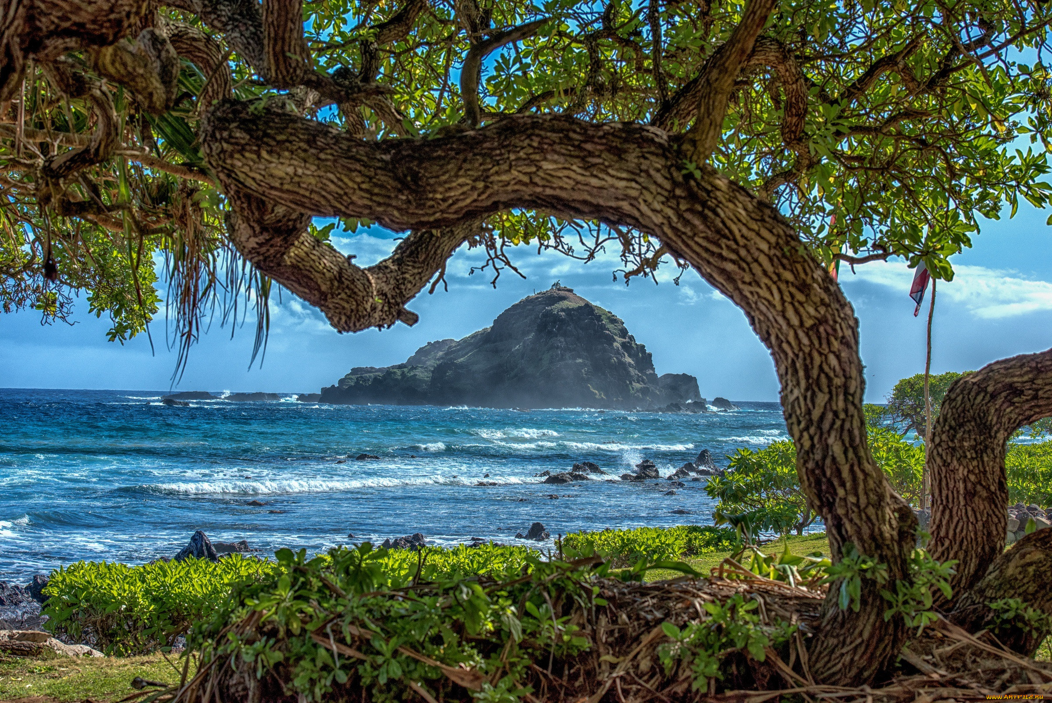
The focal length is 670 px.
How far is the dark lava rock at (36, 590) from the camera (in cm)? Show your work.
Endpoints: (39, 574), (39, 603)
Real size ≈ 37.0 cm
Size in pixels = 603 − 574 = 29 px
Depth = focal length × real size ÷ size in pixels = 670 × 37.0 ÷ 29 = 854.8 cm
